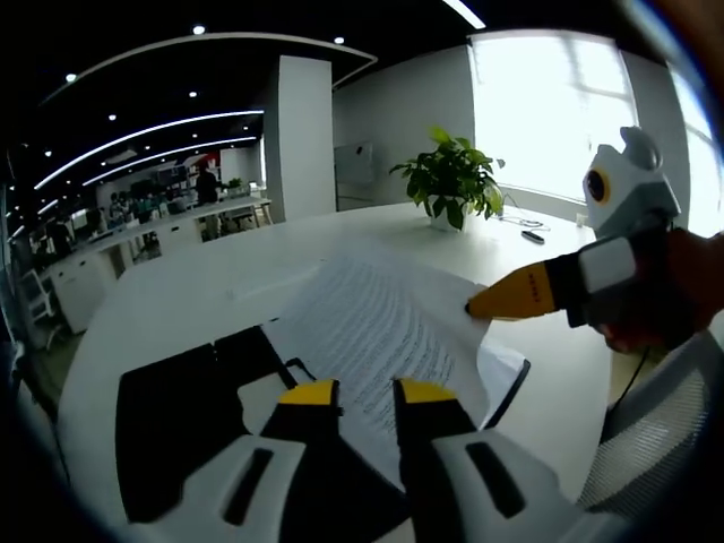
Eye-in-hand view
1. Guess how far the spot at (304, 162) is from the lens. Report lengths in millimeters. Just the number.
2597
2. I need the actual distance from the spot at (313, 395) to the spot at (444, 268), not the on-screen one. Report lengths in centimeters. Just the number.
47.8
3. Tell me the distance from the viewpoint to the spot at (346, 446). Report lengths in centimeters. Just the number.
16.2
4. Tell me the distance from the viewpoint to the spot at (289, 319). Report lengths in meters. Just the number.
0.330
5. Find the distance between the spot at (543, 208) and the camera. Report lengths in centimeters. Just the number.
167.1
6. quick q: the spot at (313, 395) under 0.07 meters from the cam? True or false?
False.
